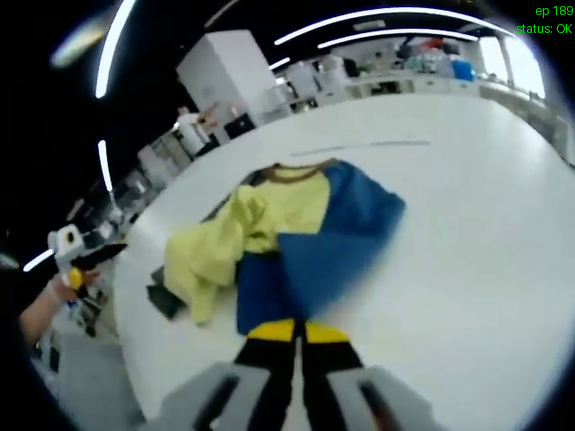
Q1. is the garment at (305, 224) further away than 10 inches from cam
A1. no

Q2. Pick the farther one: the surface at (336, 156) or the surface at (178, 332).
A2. surface at (336, 156)

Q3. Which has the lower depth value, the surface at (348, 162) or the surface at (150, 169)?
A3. surface at (348, 162)

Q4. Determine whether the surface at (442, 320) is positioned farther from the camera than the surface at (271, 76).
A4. no

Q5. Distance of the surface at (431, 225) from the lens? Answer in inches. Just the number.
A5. 5.8

